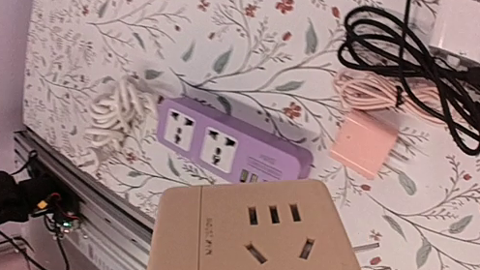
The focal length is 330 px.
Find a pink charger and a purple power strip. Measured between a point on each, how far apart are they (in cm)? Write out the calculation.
Pink charger: pixel (365, 140), depth ≈ 23.6 cm
Purple power strip: pixel (224, 144), depth ≈ 29.6 cm
Gap in the image plane ≈ 11.0 cm
Depth gap = 29.6 - 23.6 = 6.0 cm
Total distance = sqrt(gap in the image plane^2 + depth gap^2) = sqrt(11.0^2 + 6.0^2) = 12.5 cm
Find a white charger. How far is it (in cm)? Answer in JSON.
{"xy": [462, 24], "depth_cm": 19.1}
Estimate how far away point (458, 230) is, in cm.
22.6
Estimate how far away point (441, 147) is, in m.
0.230
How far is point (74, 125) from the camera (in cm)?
48.0
